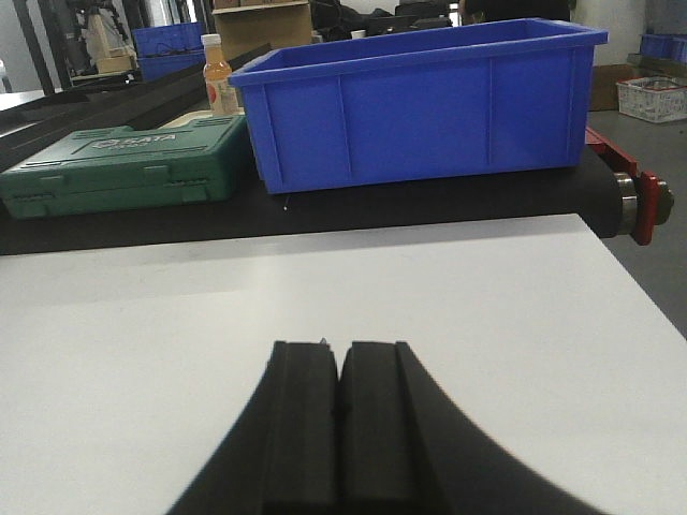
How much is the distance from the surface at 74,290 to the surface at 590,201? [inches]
25.8 inches

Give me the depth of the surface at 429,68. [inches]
26.3 inches

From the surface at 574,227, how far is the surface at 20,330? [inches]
25.3 inches

